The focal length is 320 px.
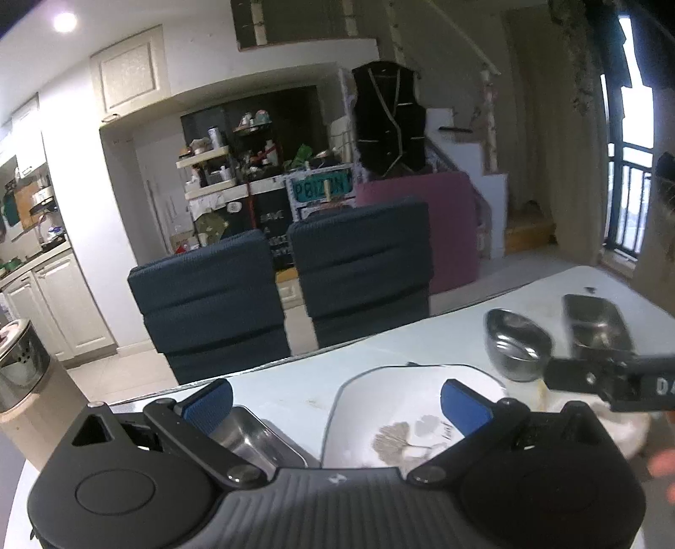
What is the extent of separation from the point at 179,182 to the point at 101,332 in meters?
1.209

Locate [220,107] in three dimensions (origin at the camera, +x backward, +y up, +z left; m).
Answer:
(-1.701, 1.357, 0.783)

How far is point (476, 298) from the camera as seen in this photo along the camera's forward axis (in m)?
1.873

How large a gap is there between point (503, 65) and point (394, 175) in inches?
68.81

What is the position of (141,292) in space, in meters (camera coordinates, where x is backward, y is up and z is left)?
(-0.697, 0.045, 0.501)

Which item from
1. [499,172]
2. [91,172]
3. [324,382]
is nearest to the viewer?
[324,382]

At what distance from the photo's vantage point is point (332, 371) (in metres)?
0.437

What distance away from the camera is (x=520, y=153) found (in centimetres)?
229.0

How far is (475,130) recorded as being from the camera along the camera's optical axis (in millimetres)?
1784

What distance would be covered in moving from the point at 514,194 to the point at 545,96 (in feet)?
3.418

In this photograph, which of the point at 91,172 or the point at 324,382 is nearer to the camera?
the point at 324,382

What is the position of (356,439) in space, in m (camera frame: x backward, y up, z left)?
(-0.334, -0.145, -0.021)

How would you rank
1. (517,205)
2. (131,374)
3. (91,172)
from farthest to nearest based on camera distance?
(517,205) → (131,374) → (91,172)

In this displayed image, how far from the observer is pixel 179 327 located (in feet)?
2.523

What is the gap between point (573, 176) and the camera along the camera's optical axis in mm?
1924

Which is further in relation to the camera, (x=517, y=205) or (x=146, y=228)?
(x=517, y=205)

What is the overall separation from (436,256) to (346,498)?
77.16 inches

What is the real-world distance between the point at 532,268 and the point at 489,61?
5.297ft

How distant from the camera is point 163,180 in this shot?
1870mm

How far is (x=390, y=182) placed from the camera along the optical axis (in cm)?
163.4

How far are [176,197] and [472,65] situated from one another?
2.300 m

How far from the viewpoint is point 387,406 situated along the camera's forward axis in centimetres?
36.7

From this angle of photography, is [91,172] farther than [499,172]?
No
